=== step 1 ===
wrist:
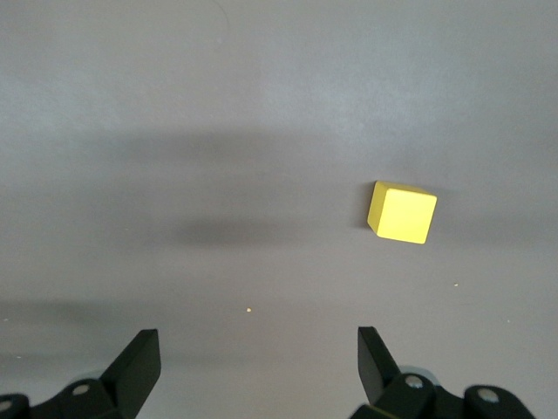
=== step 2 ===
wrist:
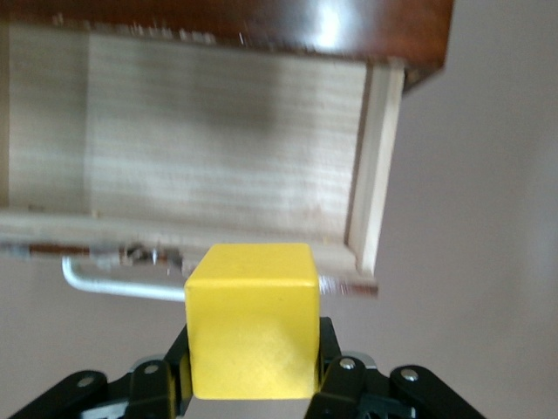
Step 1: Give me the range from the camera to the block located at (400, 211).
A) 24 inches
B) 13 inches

B)

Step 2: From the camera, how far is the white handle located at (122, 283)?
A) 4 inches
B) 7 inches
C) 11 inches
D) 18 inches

C)

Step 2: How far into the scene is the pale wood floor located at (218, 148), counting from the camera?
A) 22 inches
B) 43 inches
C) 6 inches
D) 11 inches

D)

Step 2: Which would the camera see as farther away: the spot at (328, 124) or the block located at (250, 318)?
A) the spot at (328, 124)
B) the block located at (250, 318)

A)

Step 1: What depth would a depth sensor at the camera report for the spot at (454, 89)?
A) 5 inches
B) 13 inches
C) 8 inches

B)

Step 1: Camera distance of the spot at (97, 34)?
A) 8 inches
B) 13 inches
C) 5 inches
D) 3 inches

B)

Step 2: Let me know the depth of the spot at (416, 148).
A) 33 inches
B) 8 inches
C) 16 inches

C)

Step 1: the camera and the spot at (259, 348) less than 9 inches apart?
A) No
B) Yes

A)

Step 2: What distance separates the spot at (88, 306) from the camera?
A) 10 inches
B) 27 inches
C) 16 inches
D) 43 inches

C)

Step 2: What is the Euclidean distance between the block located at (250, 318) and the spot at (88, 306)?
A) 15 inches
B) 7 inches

A)

